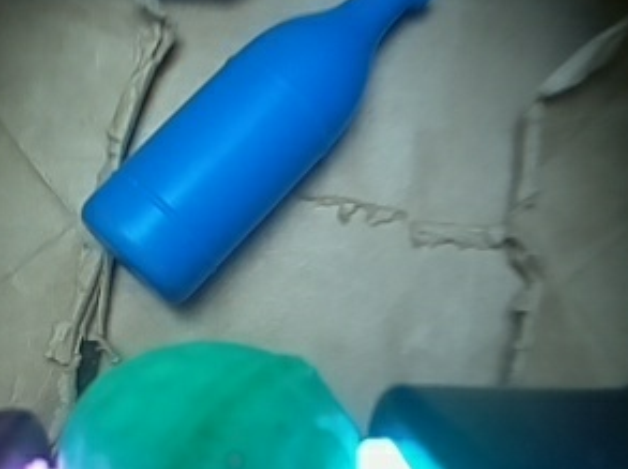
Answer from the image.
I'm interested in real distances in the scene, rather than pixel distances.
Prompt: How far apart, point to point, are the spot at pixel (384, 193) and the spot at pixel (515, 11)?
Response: 6.4 cm

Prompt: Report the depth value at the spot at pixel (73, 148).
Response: 19.0 cm

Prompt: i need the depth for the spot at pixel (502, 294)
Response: 20.1 cm

